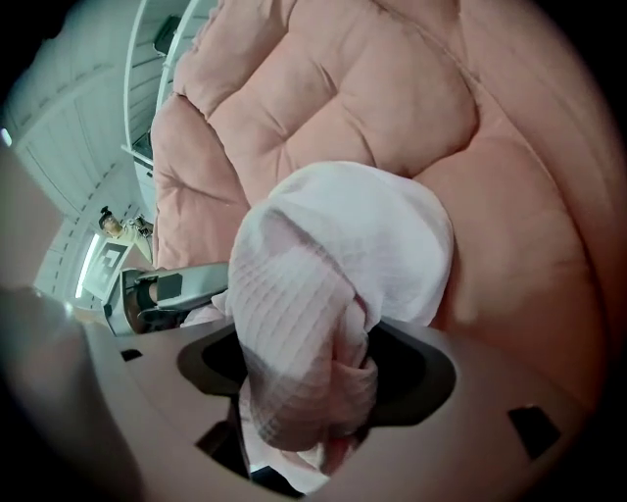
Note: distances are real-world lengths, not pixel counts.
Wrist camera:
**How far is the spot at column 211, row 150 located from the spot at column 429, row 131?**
338 mm

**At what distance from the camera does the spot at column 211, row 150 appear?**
224 mm

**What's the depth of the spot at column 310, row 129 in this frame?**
177 mm

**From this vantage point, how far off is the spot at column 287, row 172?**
207 mm

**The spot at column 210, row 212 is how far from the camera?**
231 mm

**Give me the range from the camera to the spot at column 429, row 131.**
91 mm

